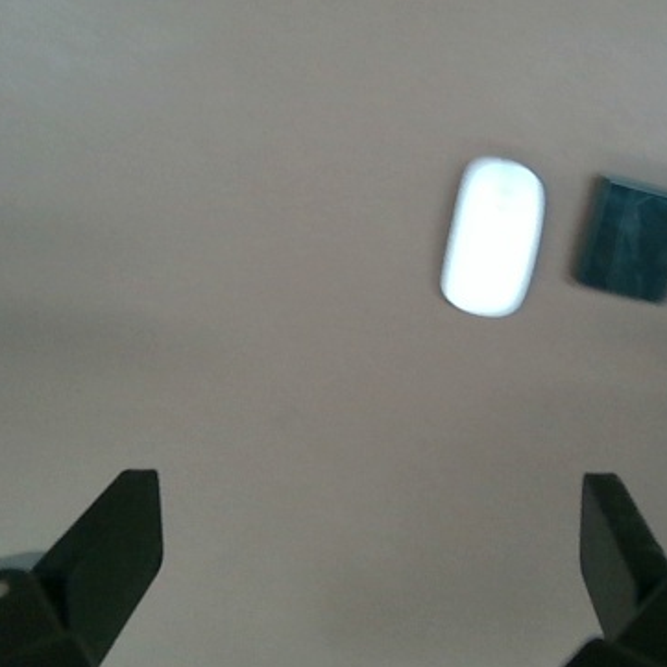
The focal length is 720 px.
As the camera sees it, are both 'the gripper isn't right of the mouse' and 'the mouse isn't left of the gripper' true?
A. no
B. yes
=> B
Moving a pointer rightward across the image, is the mouse reached after the phone?
A. no
B. yes
=> A
